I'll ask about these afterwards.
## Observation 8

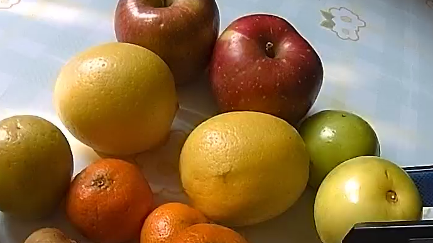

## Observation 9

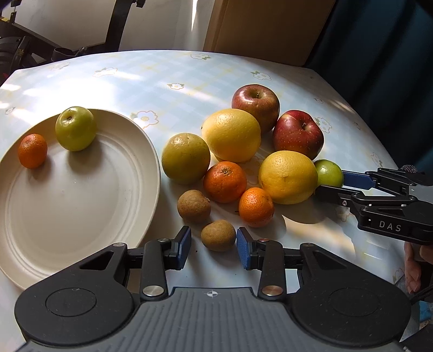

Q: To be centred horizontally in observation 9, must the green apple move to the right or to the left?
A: Right.
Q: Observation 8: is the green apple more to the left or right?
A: Right.
